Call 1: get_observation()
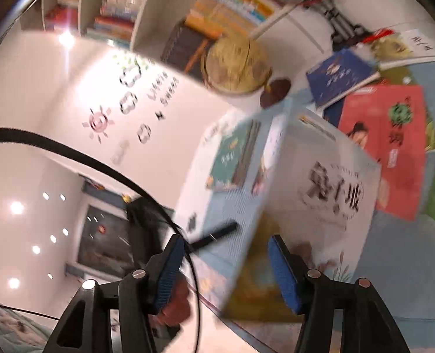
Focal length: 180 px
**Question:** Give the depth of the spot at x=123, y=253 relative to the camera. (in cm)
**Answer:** 370.6 centimeters

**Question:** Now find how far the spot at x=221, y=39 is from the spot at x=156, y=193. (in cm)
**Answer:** 156.5 centimeters

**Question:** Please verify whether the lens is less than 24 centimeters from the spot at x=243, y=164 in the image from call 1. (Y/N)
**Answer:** N

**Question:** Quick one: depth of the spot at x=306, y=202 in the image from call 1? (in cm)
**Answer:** 13.3 centimeters

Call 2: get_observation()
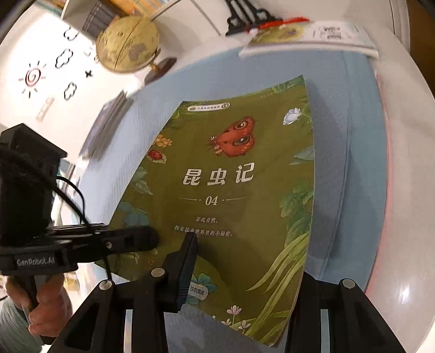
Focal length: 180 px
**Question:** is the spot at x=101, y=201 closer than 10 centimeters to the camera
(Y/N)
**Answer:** N

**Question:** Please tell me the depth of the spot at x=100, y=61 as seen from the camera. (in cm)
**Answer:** 39.2 centimeters

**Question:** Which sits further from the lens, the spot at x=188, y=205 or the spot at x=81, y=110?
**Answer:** The spot at x=81, y=110

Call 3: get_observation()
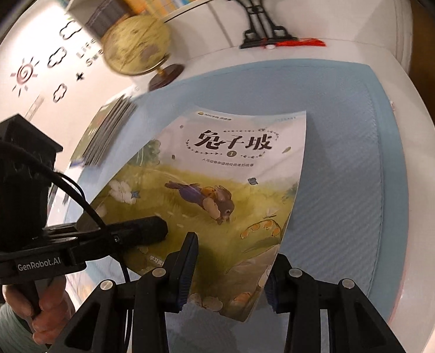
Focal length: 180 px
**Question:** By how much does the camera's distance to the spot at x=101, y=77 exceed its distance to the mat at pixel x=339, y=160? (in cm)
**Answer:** 121.1 centimeters

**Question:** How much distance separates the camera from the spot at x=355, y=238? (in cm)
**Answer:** 11.5 centimeters

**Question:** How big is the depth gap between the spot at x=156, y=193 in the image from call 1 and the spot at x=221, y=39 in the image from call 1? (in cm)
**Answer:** 133.3 centimeters

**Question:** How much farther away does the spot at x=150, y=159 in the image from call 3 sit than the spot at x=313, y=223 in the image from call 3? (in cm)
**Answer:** 3.2 centimeters

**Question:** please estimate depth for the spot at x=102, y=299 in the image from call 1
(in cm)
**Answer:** 5.3 centimeters

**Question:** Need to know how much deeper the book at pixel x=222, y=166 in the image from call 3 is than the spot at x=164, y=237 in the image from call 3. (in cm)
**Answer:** 4.2 centimeters

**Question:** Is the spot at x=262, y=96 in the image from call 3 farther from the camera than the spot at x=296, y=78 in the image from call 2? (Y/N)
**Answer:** Y

